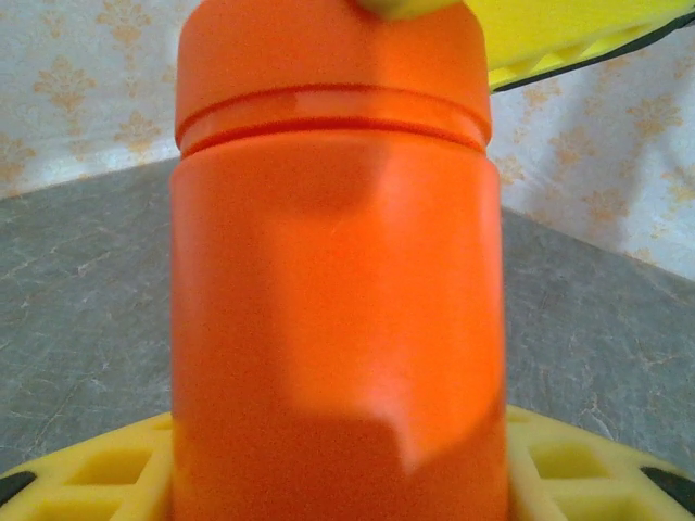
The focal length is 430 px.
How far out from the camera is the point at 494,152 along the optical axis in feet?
2.101

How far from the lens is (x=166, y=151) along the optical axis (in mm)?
559

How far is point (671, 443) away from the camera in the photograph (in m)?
0.299

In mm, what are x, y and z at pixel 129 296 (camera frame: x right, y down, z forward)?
(-166, 28, 332)

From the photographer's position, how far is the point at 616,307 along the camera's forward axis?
1.433ft

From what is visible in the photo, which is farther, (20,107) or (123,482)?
(20,107)

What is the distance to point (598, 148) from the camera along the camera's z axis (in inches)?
22.17

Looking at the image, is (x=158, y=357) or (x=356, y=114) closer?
(x=356, y=114)

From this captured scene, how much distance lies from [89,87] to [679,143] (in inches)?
26.91

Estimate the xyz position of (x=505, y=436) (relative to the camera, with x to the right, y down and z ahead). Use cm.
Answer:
(2.4, 2.6, 6.2)

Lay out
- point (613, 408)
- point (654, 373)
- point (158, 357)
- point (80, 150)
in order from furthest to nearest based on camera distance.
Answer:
point (80, 150) > point (654, 373) > point (613, 408) > point (158, 357)

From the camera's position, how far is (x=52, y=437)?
0.231 meters

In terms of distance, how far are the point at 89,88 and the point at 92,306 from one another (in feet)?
0.883

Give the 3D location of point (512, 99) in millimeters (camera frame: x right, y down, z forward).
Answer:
(240, -229, 600)

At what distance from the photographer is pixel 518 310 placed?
0.402 m

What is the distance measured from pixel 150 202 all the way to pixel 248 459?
1.509 feet

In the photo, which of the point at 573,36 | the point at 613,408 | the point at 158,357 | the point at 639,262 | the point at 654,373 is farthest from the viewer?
the point at 639,262

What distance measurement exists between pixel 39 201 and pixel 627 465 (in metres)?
0.509

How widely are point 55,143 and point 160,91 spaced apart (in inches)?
5.36

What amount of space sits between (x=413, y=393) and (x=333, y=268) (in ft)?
0.059

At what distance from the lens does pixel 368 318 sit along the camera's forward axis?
0.050m

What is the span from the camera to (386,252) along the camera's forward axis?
50 mm

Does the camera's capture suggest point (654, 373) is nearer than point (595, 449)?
No
